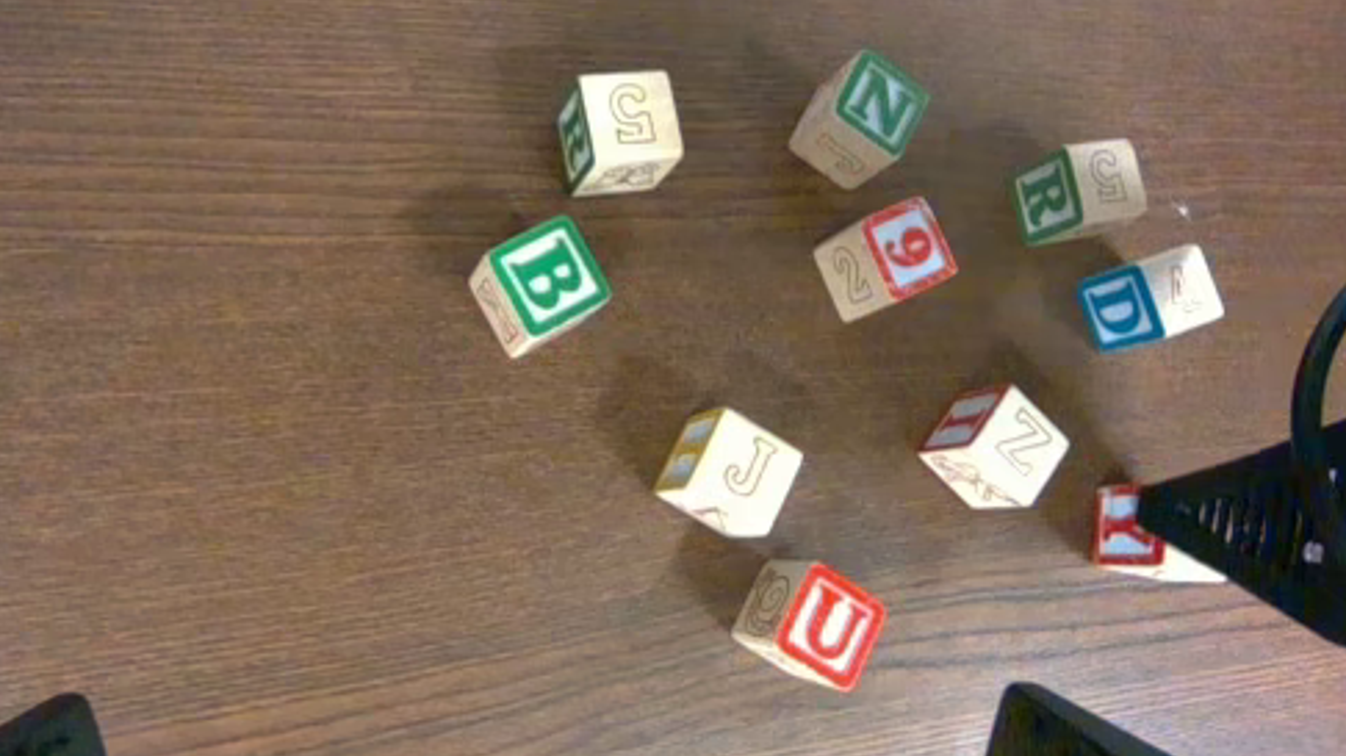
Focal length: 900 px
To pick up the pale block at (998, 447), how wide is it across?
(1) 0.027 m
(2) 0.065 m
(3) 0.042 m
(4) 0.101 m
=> (3) 0.042 m
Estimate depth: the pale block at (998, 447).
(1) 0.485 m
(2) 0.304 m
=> (2) 0.304 m
